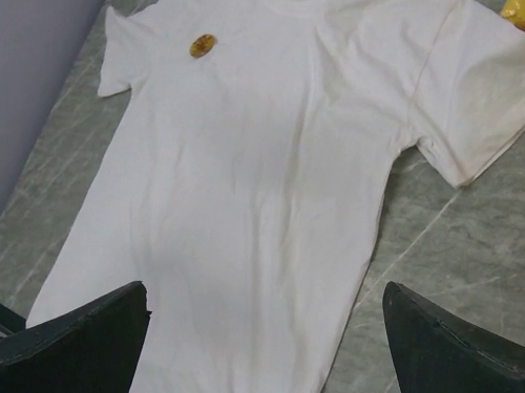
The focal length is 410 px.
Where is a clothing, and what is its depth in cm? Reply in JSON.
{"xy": [234, 197], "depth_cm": 53.2}
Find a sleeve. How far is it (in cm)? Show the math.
Pixel: (488, 81)
Opposite edges: (431, 162), (520, 32)
Size in the image = √((520 - 431)² + (162 - 32)²) = 158 px
True size ≈ 15.2 cm
Depth = focal length · true size / size in the image = 410 · 15.2 / 158 = 39.4 cm
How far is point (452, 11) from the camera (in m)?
0.487
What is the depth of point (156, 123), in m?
0.626
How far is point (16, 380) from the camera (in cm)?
7.6
